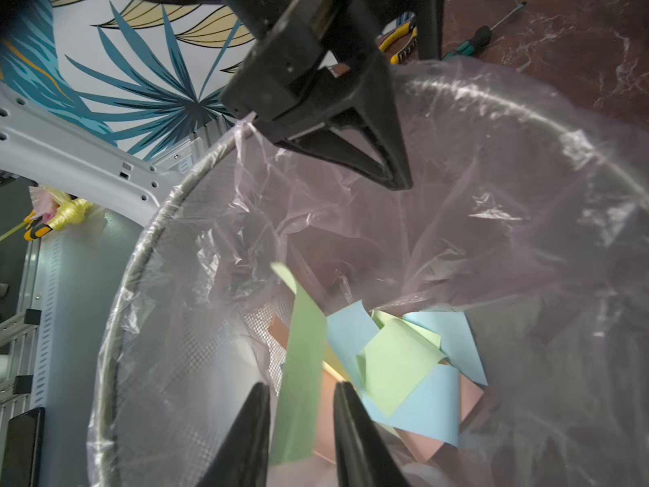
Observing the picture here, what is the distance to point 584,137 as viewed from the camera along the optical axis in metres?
0.10

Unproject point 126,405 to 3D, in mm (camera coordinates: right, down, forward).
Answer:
(-99, 75, 129)

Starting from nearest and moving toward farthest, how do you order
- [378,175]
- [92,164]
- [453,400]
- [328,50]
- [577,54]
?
[328,50]
[378,175]
[453,400]
[92,164]
[577,54]

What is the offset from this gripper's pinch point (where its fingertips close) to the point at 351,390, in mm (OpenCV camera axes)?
(16, -5, -7)

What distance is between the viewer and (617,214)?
0.330ft

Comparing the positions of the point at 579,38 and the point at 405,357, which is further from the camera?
the point at 579,38

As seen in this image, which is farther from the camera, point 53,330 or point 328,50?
point 53,330

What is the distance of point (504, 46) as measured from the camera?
44.9 cm

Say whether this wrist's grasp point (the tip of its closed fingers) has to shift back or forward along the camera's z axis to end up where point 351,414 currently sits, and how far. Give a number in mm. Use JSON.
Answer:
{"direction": "back", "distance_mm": 18}

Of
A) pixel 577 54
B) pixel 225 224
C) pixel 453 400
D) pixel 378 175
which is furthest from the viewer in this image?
pixel 577 54

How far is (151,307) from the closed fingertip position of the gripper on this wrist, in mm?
105

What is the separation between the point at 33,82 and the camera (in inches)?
16.43

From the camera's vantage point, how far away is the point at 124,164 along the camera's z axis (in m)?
0.27

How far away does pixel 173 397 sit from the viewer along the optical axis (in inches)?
5.91

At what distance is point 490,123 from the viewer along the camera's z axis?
0.412ft

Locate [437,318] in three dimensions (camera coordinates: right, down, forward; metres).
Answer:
(0.099, 0.062, 0.254)

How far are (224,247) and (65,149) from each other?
191 mm

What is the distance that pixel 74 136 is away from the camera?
233mm

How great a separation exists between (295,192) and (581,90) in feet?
1.46

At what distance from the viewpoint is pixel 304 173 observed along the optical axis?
17.8 cm

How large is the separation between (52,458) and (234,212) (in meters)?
0.57

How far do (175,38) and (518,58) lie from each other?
1.826 feet

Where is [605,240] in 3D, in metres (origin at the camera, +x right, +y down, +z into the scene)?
(0.099, -0.001, 0.106)

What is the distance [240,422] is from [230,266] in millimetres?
131

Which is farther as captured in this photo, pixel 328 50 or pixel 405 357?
pixel 405 357

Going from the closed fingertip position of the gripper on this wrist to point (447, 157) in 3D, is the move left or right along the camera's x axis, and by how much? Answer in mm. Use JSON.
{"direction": "right", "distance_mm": 72}

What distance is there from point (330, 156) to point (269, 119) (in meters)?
0.04
